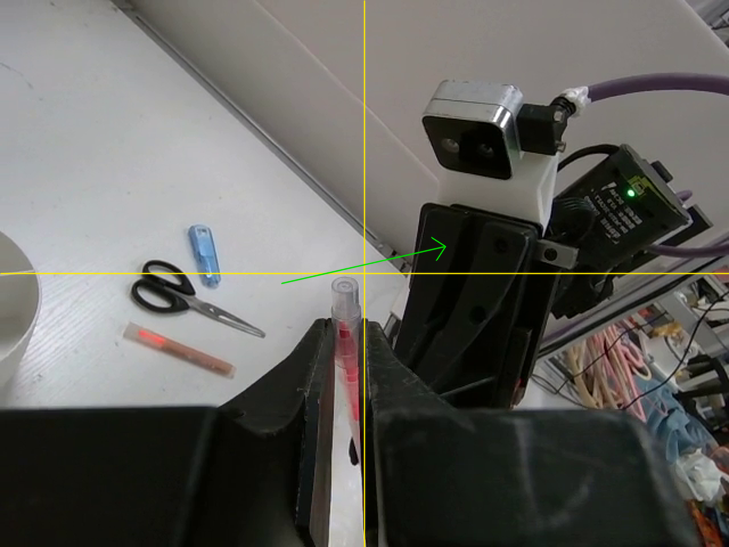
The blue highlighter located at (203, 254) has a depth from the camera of five hundred forty millimetres.
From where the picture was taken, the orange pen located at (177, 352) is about four hundred sixty millimetres away.
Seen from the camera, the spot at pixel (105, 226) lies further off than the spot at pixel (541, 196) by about two hundred eighty millimetres.
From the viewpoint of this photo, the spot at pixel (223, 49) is seven hundred seventy-six millimetres away.
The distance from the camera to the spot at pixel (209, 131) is six hundred ninety-three millimetres.
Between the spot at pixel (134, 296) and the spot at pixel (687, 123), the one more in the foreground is the spot at pixel (134, 296).
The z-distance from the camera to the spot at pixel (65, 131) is five hundred twenty-eight millimetres.
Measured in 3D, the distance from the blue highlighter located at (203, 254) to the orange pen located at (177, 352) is one hundred thirty-three millimetres.
